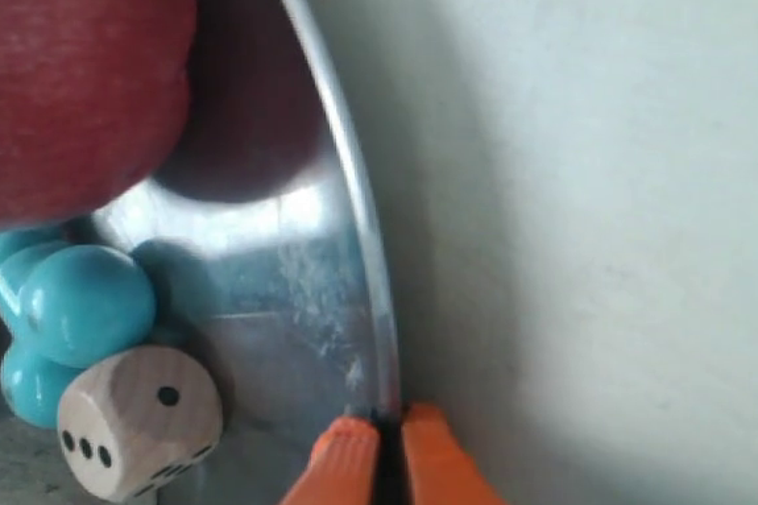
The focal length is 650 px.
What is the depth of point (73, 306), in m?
0.147
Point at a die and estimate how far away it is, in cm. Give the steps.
Pixel: (137, 422)
Edge pixels: (108, 358), (169, 480)
Size in pixels = sqrt((169 - 108)^2 + (480 - 358)^2) = 136 px
Actual size ≈ 3.1 cm
Depth = focal length * actual size / size in pixels = 650 * 3.1 / 136 = 14.8 cm
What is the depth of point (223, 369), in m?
0.156
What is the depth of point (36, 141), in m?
0.110
